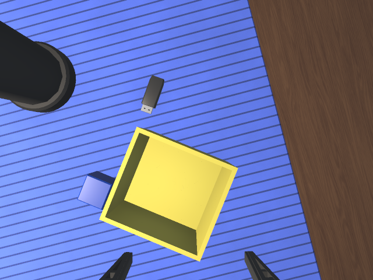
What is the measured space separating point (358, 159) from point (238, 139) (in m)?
1.077

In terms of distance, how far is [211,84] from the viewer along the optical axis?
325 millimetres

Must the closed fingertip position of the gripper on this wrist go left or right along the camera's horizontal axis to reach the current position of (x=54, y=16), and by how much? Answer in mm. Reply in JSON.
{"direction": "left", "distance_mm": 180}

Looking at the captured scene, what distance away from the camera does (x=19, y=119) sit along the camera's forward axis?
33.1 cm

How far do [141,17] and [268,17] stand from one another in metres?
0.999

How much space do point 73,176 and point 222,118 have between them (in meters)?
0.216

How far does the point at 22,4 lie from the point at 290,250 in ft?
1.605

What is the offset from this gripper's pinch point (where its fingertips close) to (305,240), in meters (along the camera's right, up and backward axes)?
(0.156, -0.062, -0.176)

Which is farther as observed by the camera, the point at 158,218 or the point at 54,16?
the point at 54,16

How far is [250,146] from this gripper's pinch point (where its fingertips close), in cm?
20.6

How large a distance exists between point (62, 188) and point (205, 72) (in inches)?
9.78

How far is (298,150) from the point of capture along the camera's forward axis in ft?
3.690

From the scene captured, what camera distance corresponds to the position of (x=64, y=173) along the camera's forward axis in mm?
329

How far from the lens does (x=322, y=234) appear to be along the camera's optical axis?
1122 millimetres

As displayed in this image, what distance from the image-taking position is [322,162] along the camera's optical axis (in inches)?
44.18

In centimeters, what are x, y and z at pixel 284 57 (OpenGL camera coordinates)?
(45.5, 38.2, -112.6)

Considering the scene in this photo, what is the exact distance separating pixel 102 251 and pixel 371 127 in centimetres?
126.0

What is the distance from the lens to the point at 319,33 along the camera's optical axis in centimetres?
112.2

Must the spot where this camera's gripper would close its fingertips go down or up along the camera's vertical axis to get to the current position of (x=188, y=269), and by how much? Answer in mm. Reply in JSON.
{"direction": "down", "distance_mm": 104}

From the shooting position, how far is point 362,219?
1118 millimetres

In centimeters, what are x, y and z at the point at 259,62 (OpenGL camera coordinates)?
(9.7, 10.3, -32.3)

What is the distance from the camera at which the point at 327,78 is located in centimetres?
112.2

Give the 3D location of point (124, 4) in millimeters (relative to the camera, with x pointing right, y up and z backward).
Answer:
(-84, 182, -327)
